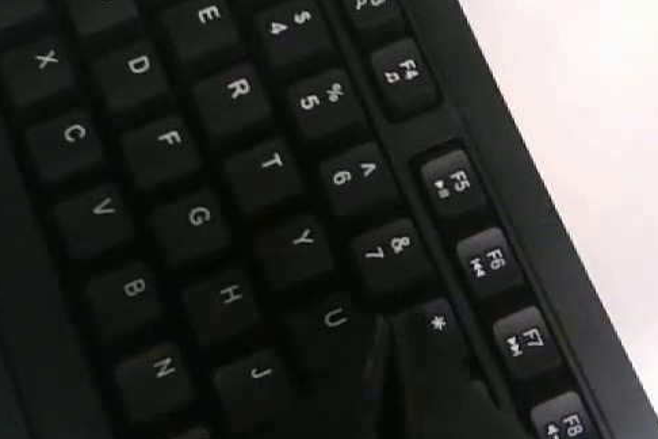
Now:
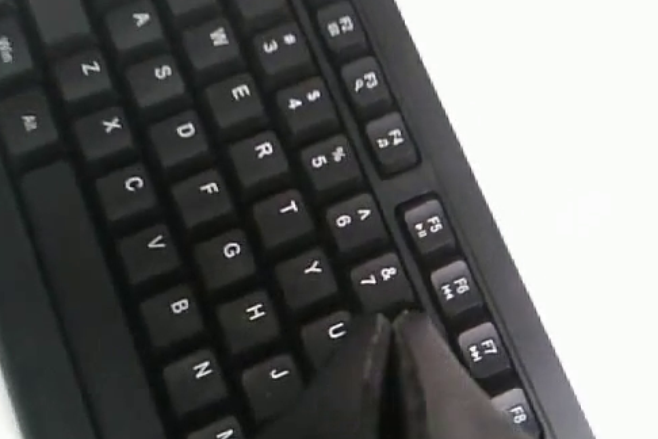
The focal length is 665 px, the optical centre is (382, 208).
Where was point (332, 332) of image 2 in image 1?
[329, 320]
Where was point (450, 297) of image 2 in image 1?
[481, 274]
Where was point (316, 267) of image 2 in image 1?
[306, 237]
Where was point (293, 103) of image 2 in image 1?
[276, 28]
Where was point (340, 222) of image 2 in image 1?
[338, 180]
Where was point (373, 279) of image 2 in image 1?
[380, 252]
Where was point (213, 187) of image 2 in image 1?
[174, 137]
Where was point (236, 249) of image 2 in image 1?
[204, 216]
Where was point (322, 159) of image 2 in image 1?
[314, 99]
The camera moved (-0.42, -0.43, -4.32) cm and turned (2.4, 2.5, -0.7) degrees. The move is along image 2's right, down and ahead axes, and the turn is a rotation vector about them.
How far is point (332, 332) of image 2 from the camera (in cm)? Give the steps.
Match in image 1: (329, 320)
Lens distortion: small
With the camera's turn undone = (329, 320) rotated by (-2.4, -2.5, 0.7) degrees = (298, 349)
Parallax in x = 298 - 332 = -34 px
Pixels from centre = 298 - 382 = -84 px
Depth = (focal length * move right - pixels from centre * move ahead) / parallax = (665 * (-0.42) - (-84) * (-4.32)) / (-34) = (-279.3 - 362.88) / (-34) = -642.18 / (-34) = 18.9 cm
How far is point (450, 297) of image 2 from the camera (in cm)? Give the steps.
Match in image 1: (481, 274)
Lens distortion: small
With the camera's turn undone = (481, 274) rotated by (-2.4, -2.5, 0.7) degrees = (451, 303)
Parallax in y = 303 - 297 = 6 px, too small to triangulate
Estimated depth ≈ 18.7 cm
